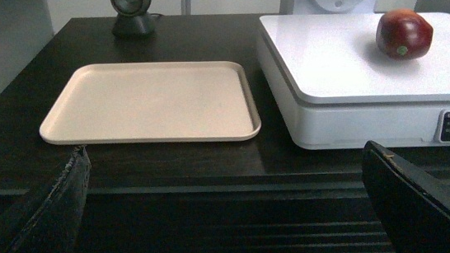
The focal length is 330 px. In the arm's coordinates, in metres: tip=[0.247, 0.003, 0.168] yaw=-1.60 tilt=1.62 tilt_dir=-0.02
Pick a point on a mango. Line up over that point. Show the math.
Mango: at (403, 34)
Where the gripper would land: below the picture
Offset right in the picture: about 0.246 m
Offset up in the picture: about 0.308 m
Picture right, in the arm's axes = (cos(yaw), sin(yaw)) = (cos(-1.60), sin(-1.60)) = (-0.029, -1.000)
Picture up, in the arm's axes = (-sin(yaw), cos(yaw)) = (1.000, -0.029)
Move = offset right * picture right + offset up * picture up = 0.246 * (-0.029, -1.000) + 0.308 * (1.000, -0.029) = (0.301, -0.255) m
New position = tip + move = (0.247, 0.003) + (0.301, -0.255) = (0.548, -0.252) m
Distance to move = sqrt(0.301^2 + (-0.255)^2) = 0.394 m
Lined up to begin with (within 0.02 m)? 0.394 >= 0.02, so no
